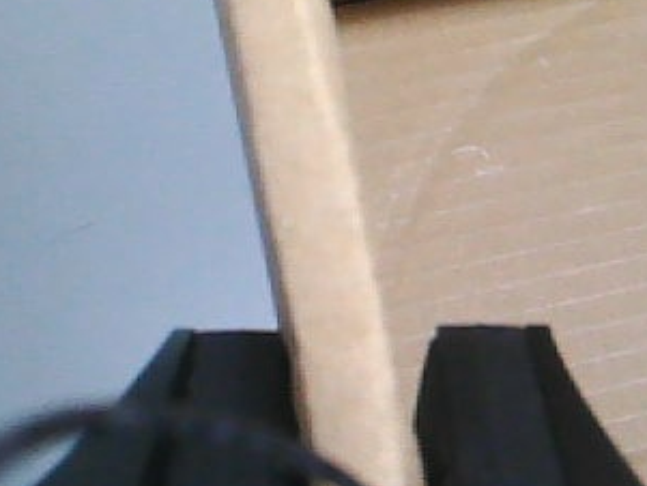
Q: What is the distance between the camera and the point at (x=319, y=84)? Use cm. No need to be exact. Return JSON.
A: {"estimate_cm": 10}
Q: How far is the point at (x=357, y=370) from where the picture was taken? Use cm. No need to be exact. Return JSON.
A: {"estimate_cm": 10}
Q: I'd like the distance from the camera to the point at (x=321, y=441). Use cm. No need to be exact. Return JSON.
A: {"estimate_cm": 10}
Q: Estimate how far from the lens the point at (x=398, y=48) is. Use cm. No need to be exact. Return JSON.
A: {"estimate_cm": 33}
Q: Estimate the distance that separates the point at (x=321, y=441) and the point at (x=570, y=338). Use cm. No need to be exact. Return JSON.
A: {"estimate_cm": 22}
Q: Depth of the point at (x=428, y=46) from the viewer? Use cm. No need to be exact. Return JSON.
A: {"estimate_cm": 33}
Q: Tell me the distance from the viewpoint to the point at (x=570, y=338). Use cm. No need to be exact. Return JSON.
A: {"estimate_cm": 30}
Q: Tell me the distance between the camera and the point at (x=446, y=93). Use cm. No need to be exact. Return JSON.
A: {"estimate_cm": 32}
